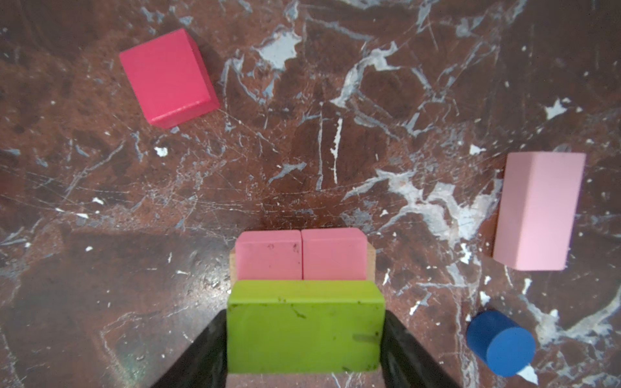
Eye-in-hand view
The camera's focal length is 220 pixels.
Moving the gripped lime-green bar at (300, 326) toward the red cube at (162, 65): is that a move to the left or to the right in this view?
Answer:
Left.
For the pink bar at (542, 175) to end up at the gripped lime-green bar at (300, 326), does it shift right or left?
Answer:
Left.
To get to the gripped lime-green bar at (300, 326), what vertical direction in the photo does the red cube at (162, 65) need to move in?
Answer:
Down.
